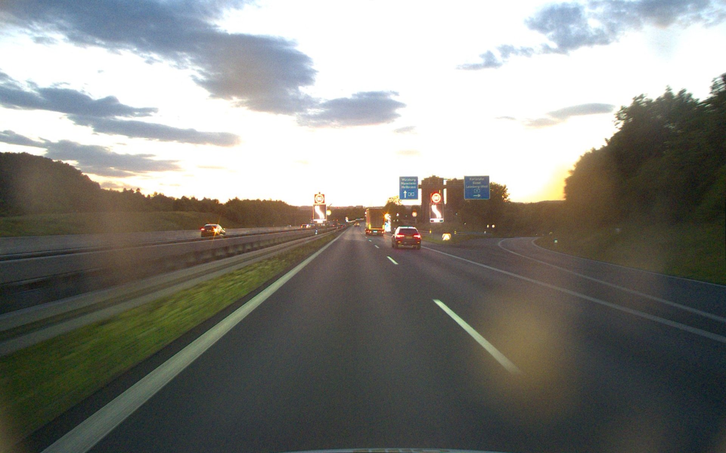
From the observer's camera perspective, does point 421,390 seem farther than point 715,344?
No

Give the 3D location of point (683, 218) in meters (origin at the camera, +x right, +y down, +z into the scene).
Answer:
(19.82, -0.26, 38.54)

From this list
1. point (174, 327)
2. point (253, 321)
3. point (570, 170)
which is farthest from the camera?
point (570, 170)

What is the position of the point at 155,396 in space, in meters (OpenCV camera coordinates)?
(-1.88, 1.46, 5.37)

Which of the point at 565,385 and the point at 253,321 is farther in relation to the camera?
the point at 253,321

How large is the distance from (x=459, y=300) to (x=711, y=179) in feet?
109

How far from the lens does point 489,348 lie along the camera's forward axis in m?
7.65

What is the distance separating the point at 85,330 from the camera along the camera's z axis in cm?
731

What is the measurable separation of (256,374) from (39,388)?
6.40 ft

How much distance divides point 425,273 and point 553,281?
13.2 feet

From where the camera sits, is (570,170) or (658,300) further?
(570,170)

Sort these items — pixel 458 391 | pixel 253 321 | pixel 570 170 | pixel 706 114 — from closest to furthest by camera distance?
pixel 458 391
pixel 253 321
pixel 706 114
pixel 570 170

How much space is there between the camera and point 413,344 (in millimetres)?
7857

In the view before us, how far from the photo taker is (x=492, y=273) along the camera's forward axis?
19967 millimetres

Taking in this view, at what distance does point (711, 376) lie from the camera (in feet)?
20.6

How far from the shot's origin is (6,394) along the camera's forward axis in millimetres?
5037

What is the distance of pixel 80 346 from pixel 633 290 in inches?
520

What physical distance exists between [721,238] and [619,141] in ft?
91.7

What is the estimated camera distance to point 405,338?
8307mm

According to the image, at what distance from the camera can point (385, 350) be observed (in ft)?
24.4

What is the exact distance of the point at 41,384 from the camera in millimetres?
5507

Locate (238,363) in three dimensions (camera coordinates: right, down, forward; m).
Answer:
(-1.42, 1.47, 6.67)

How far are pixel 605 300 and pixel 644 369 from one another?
22.0ft
